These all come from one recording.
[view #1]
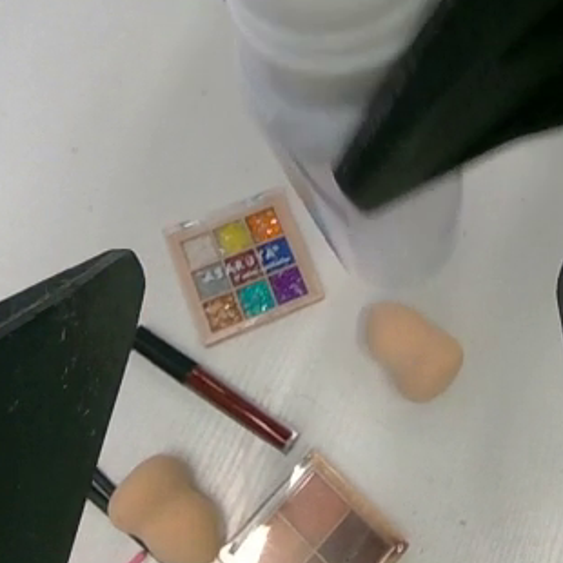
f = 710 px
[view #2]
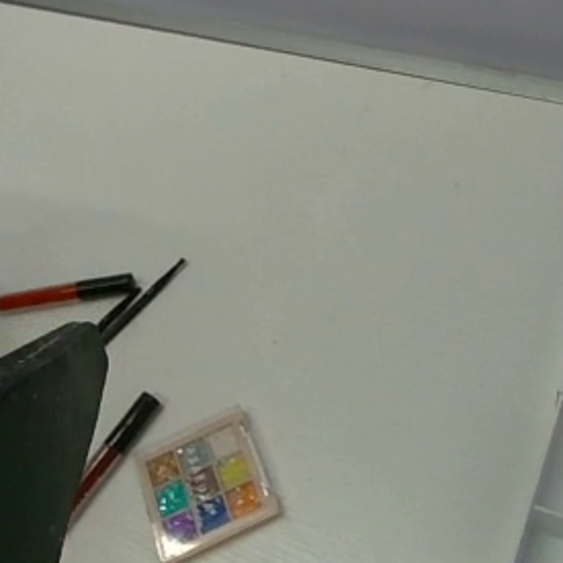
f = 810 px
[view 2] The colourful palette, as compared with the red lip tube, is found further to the right in the image.
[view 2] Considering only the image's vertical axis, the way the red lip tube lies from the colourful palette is up.
